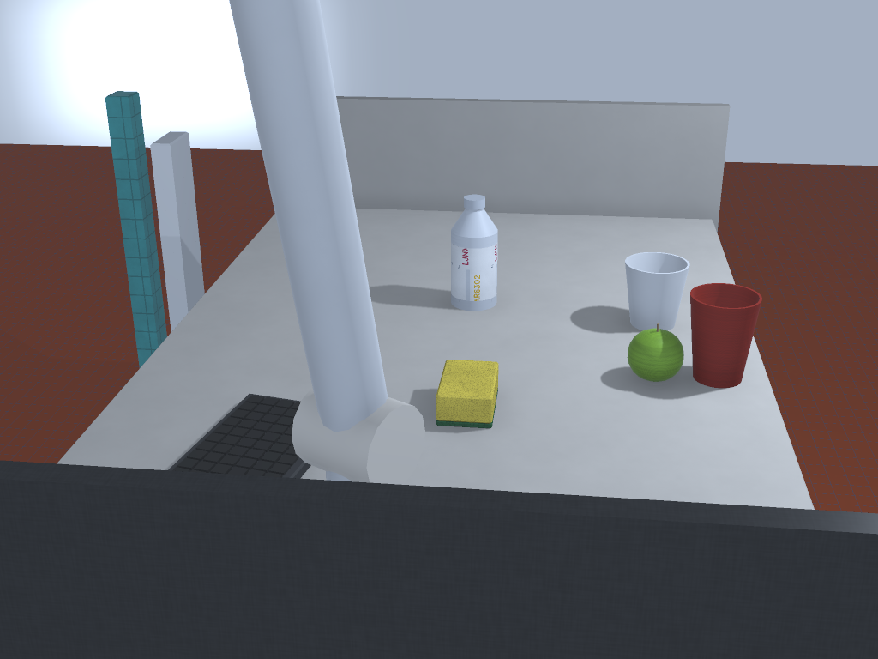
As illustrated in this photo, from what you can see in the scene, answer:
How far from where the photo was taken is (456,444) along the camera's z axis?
1.19 meters

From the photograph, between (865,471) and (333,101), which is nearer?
(333,101)

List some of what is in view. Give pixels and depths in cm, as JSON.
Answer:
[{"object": "sponge", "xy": [467, 394], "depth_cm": 121.3}]

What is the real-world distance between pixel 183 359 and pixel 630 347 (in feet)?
1.86

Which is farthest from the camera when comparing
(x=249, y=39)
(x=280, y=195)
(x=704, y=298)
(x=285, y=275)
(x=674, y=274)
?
(x=285, y=275)

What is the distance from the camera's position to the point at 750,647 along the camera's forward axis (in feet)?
1.98

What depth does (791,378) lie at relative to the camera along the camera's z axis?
3348 millimetres

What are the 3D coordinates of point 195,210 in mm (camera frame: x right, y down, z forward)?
(-595, -290, 2647)

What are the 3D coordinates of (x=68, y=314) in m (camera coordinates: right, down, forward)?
(-1.319, -0.053, 3.857)

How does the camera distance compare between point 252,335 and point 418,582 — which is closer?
point 418,582

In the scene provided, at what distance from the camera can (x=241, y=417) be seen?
121.2 cm

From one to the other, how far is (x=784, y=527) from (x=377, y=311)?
1.01m

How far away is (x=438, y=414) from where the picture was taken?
122.1cm

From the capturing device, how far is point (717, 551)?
581mm

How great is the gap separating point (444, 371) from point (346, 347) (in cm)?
42.4

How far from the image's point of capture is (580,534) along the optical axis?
0.59 m

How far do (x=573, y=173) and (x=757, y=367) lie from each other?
664 mm

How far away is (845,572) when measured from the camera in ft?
1.89
